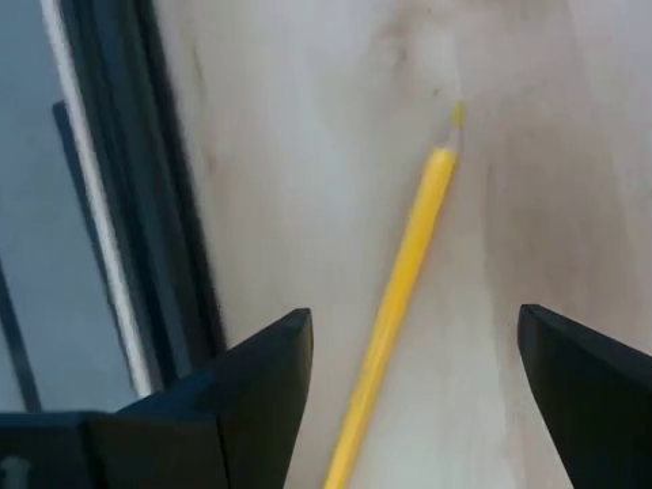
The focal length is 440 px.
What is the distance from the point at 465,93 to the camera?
0.12 meters

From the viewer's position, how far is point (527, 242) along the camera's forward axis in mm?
122

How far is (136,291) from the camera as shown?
0.515 feet

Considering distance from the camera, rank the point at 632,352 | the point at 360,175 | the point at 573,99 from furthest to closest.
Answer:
the point at 360,175 → the point at 573,99 → the point at 632,352

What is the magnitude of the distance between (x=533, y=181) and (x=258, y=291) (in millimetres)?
96

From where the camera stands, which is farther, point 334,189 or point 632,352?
point 334,189

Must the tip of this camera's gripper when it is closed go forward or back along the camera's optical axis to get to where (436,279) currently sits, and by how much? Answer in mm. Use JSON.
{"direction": "forward", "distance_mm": 25}

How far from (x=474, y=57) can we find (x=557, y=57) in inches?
0.86

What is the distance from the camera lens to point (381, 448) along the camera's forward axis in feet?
0.48

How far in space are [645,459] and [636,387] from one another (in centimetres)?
1.0

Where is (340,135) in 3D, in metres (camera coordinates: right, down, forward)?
(0.005, -0.034, 0.138)

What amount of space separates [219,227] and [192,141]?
0.101ft

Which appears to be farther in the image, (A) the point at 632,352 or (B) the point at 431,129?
(B) the point at 431,129

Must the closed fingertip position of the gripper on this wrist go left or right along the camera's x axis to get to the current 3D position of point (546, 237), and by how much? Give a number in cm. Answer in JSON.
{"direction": "right", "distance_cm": 4.1}

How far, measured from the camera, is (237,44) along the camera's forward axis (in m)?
0.15

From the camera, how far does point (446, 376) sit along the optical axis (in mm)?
136

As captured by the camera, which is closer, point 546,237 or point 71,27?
point 546,237

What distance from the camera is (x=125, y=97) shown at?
149 mm

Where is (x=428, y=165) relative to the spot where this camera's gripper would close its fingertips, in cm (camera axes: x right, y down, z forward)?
(0.8, -4.4, 1.9)

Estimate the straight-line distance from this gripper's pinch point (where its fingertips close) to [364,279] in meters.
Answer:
0.04

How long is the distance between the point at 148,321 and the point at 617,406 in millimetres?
141

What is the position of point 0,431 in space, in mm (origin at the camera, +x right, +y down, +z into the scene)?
(-26, 15, 39)

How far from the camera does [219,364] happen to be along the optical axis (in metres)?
0.08

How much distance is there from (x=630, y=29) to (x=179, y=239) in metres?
0.15

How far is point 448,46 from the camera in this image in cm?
12.2

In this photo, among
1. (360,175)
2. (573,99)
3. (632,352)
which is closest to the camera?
(632,352)

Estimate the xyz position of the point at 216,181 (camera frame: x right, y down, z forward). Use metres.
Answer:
(-0.037, -0.022, 0.156)
